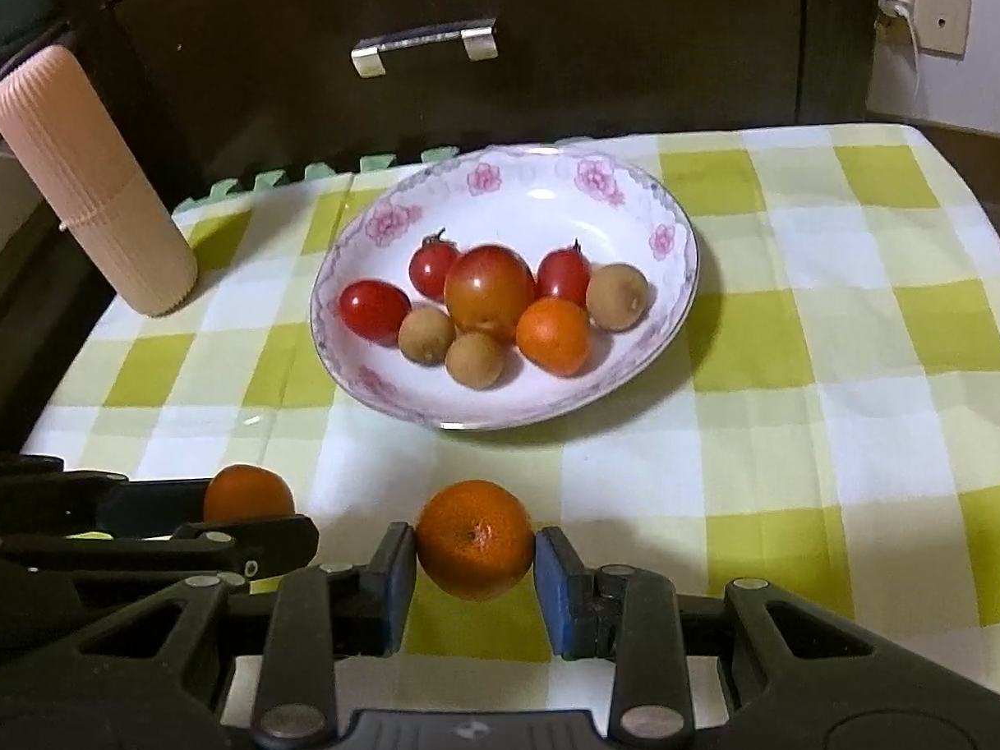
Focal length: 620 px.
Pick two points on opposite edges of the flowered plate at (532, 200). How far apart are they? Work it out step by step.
Real size ≈ 17.7 cm
Edges: (314, 339), (694, 236)
Size in pixels = √((694 − 314)² + (339 − 236)²) = 394 px
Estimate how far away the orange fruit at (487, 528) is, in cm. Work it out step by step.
Real size ≈ 2.7 cm
Edges: (430, 576), (520, 502)
Size in pixels = √((520 − 430)² + (576 − 502)²) = 117 px
Distance = focal length × real size ÷ size in pixels = 620 × 2.7 ÷ 117 = 14.3 cm
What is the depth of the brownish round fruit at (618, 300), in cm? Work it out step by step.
Real size ≈ 2.9 cm
Edges: (618, 264), (618, 331)
Size in pixels = 331 − 264 = 67 px
Distance = focal length × real size ÷ size in pixels = 620 × 2.9 ÷ 67 = 26.8 cm
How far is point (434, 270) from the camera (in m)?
0.289
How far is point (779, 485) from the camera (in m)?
0.214
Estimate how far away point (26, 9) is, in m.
0.306
